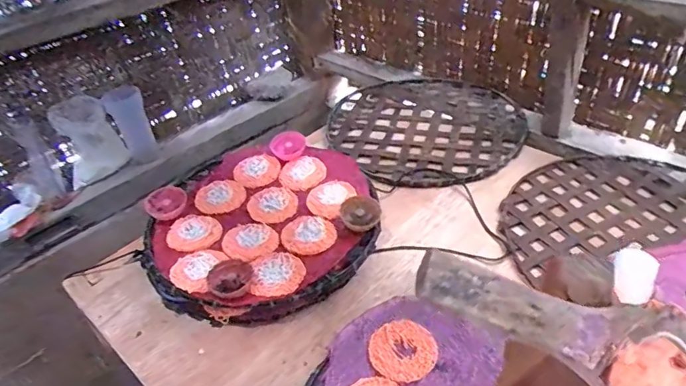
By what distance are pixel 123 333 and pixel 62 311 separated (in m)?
0.530

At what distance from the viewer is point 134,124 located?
114.0 centimetres

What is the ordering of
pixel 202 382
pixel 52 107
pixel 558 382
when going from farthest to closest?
1. pixel 52 107
2. pixel 202 382
3. pixel 558 382

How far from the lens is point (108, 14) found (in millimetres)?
1001

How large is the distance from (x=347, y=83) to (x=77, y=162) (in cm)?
75.1

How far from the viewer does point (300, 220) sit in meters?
0.742

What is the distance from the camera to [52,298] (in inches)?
40.82

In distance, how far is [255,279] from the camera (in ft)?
2.091

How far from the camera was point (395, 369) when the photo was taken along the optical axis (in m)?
0.568

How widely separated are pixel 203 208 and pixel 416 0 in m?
0.716

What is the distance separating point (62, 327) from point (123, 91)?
1.779ft

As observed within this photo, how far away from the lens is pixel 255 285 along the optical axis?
2.072 ft

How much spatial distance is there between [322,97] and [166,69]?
44.4 centimetres

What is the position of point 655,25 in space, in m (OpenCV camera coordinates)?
(0.557, -0.299, 0.864)

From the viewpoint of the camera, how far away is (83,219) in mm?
1039

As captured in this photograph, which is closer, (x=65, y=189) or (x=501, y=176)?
(x=501, y=176)

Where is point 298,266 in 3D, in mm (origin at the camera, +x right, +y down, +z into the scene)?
(-61, 102, 669)

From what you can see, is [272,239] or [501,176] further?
[501,176]

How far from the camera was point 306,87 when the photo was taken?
4.616 ft

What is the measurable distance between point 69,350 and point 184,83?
2.259ft

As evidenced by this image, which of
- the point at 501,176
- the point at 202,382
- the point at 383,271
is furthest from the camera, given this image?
the point at 501,176

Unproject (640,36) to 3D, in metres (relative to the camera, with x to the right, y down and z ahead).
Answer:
(0.546, -0.286, 0.887)

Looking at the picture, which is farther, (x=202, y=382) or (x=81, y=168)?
(x=81, y=168)
